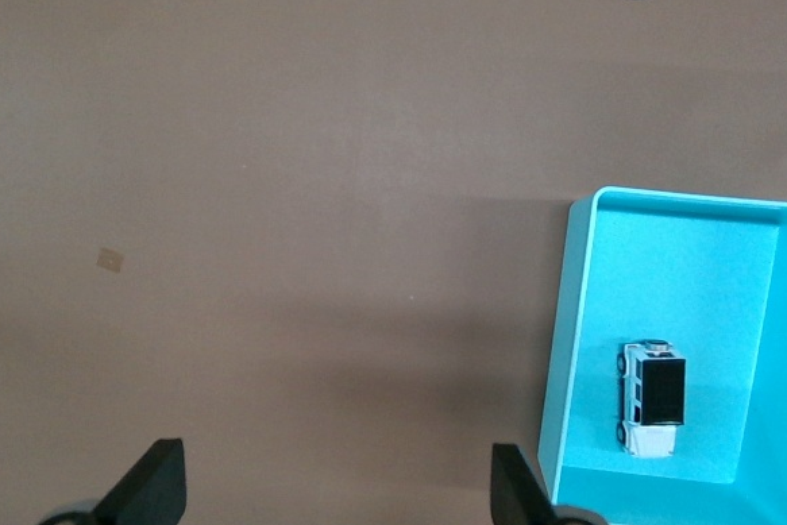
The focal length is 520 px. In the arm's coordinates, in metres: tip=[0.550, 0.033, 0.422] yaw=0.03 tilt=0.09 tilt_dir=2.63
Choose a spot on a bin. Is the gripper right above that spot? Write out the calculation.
Bin: at (566, 359)
Spot straight below the gripper: (394, 294)
Offset right in the picture ≈ 0.170 m
Offset up in the picture ≈ -0.056 m
Picture right, in the arm's axes = (cos(yaw), sin(yaw)) = (cos(0.03), sin(0.03)) = (1.000, 0.030)
Picture up, in the arm's axes = (-sin(yaw), cos(yaw)) = (-0.030, 1.000)
Move = offset right × picture right + offset up × picture up = 0.170 × (1.000, 0.030) + (-0.056) × (-0.030, 1.000) = (0.172, -0.051) m
New position = tip + move = (0.550, 0.033) + (0.172, -0.051) = (0.722, -0.018) m
Length of the move = √(0.172² + (-0.051)²) = 0.179 m
Lined up (within 0.02 m)? 0.179 ≥ 0.02, so no
